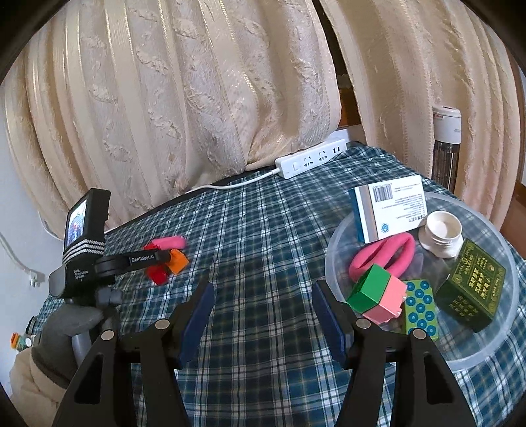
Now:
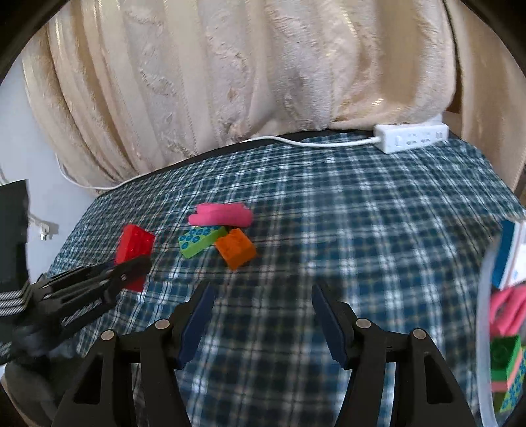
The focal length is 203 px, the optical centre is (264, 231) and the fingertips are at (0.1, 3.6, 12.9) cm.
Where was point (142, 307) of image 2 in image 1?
[126, 329]
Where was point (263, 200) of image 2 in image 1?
[194, 232]
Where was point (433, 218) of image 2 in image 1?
[310, 214]
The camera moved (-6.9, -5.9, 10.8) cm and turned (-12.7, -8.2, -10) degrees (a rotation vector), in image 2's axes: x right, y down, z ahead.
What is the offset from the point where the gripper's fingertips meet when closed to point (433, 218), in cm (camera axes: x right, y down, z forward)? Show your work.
In image 1: (310, 214)
Lens distortion: too large to triangulate
Depth: about 17.0 cm
Right of the camera: about 19.1 cm
Down from the camera: about -1.5 cm
From the fingertips = (right, down, depth) - fingertips = (19.1, -1.5, 17.0) - (0.1, 3.6, 12.9) = (19.0, -5.1, 4.1) cm
Is that point where the fingertips would close? no
